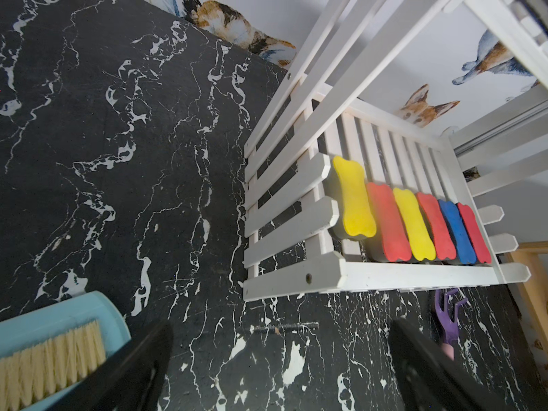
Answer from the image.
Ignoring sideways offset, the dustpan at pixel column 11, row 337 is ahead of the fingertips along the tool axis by 5 cm.
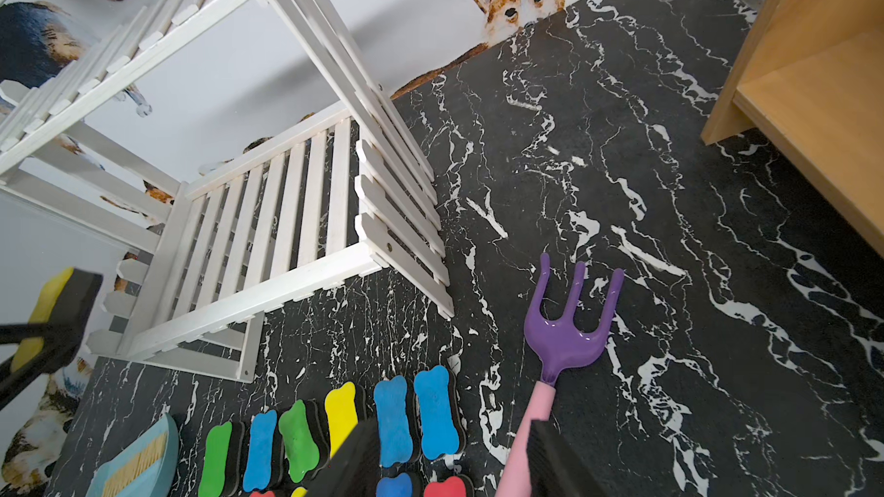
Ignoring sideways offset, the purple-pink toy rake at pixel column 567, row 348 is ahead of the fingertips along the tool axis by 16 cm.
